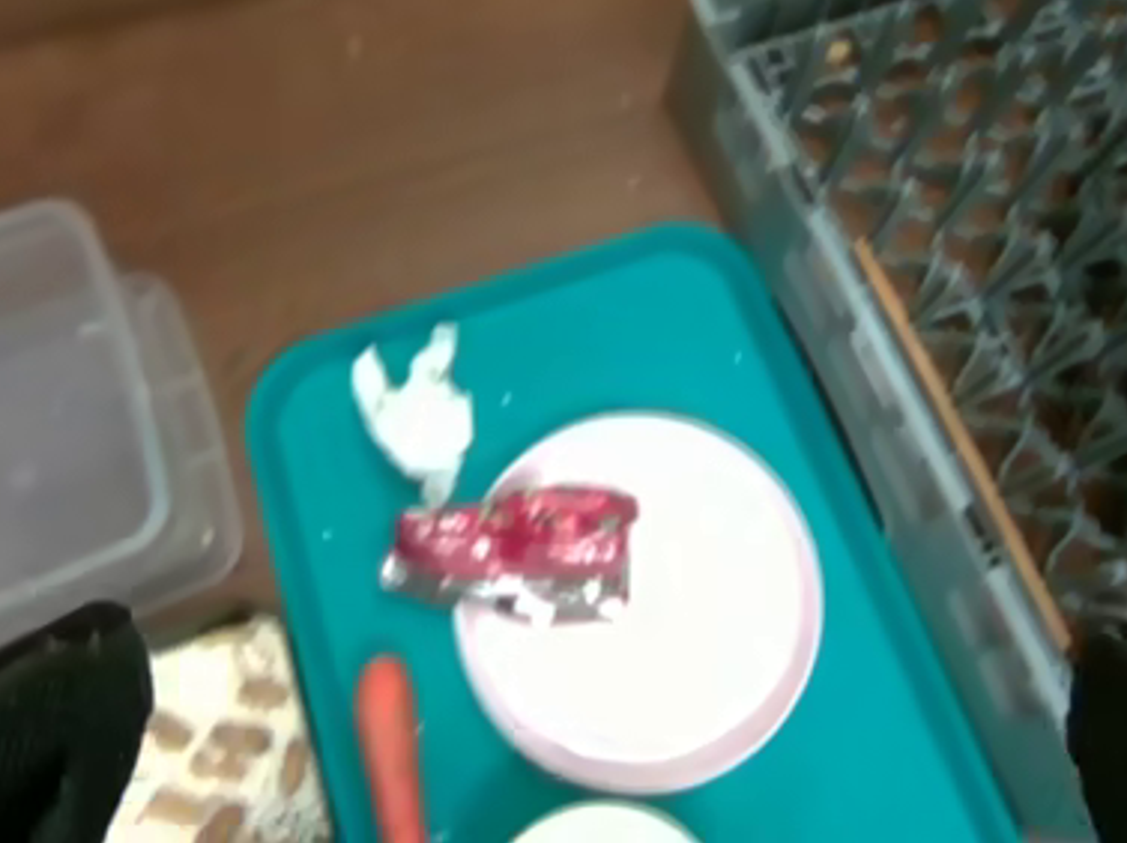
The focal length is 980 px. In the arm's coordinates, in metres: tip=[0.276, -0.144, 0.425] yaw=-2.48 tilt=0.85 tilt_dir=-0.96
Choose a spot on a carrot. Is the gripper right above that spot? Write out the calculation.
Carrot: pixel (387, 701)
Going straight down, the gripper lands at: (562, 700)
Gap right in the image ≈ -0.085 m
Gap up in the image ≈ -0.001 m
Image right, in the arm's axes = (cos(yaw), sin(yaw)) = (cos(-2.48), sin(-2.48)) = (-0.789, -0.614)
Image up, in the arm's axes = (-sin(yaw), cos(yaw)) = (0.614, -0.789)
Move = gap right * image right + gap up * image up = -0.085 * (-0.789, -0.614) + (-0.001) * (0.614, -0.789) = (0.066, 0.053) m
Goal = tip + move = (0.276, -0.144) + (0.066, 0.053) = (0.342, -0.091) m
Distance to move = sqrt(0.066^2 + 0.053^2) = 0.085 m
Lined up (within 0.02 m)? 0.085 >= 0.02, so no
